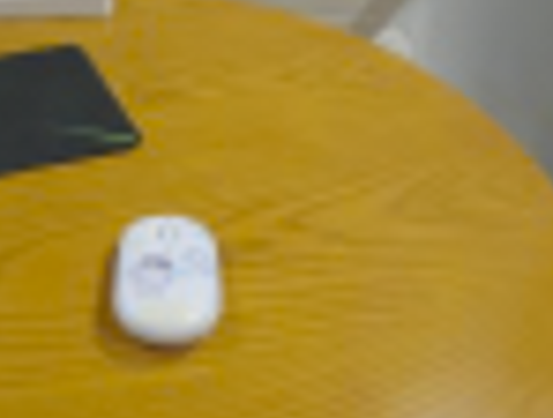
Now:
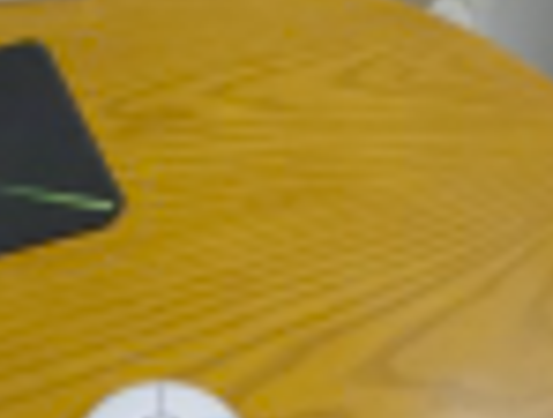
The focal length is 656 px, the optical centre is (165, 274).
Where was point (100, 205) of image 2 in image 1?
[126, 138]
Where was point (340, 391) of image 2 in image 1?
[267, 233]
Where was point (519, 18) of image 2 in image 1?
[453, 47]
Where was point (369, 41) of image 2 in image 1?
[307, 54]
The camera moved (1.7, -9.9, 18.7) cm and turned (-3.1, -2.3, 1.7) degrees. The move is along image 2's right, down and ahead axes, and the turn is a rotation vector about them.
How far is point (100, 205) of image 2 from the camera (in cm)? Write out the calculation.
Match in image 1: (126, 138)
Lens distortion: small
With the camera's turn undone = (126, 138) rotated by (3.1, 2.3, -1.7) degrees = (147, 102)
Shift in y = 102 − 205 = -103 px
Pixels from centre = 102 − 274 = -172 px
Depth = (focal length × move down − pixels from centre × move ahead) ÷ shift = (656 × (-9.9) − (-172) × 18.7) ÷ (-103) = (-6494.4 − (-3216.4)) ÷ (-103) = -3278 ÷ (-103) = 31.8 cm
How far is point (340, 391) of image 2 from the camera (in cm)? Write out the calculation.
Match in image 1: (267, 233)
Lens distortion: too large to triangulate
Depth ≈ 24.5 cm
